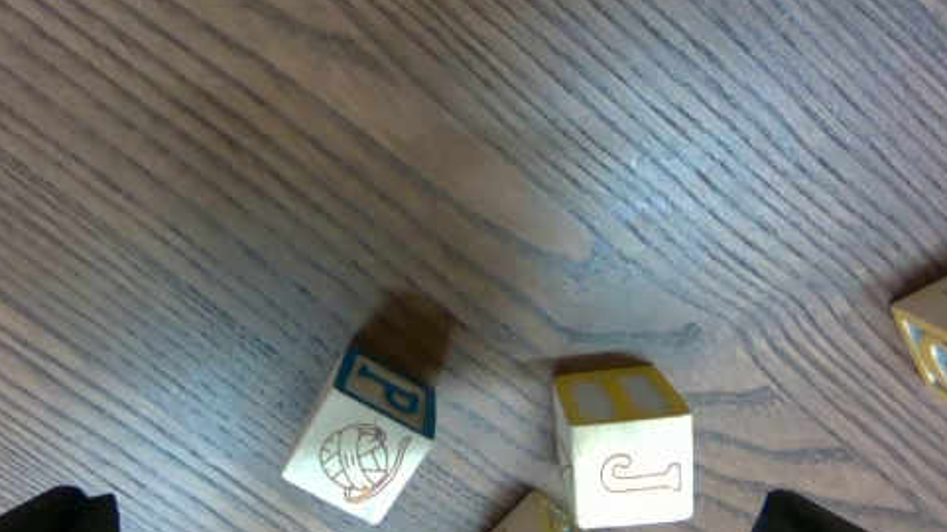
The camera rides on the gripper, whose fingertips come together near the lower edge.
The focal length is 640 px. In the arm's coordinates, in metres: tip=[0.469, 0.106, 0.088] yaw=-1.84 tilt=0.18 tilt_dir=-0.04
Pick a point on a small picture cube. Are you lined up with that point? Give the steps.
Small picture cube: pixel (363, 440)
Spot straight below the gripper: (418, 328)
Gap right in the image ≈ -0.013 m
Gap up in the image ≈ -0.019 m
Image right, in the arm's axes = (cos(yaw), sin(yaw)) = (cos(-1.84), sin(-1.84)) = (-0.266, -0.964)
Image up, in the arm's axes = (-sin(yaw), cos(yaw)) = (0.964, -0.266)
Move = gap right × image right + gap up × image up = -0.013 × (-0.266, -0.964) + (-0.019) × (0.964, -0.266) = (-0.015, 0.018) m
Goal = tip + move = (0.469, 0.106) + (-0.015, 0.018) = (0.454, 0.124) m
Length of the move = √((-0.015)² + 0.018²) = 0.023 m
Lined up (within 0.02 m)? 0.023 ≥ 0.02, so no
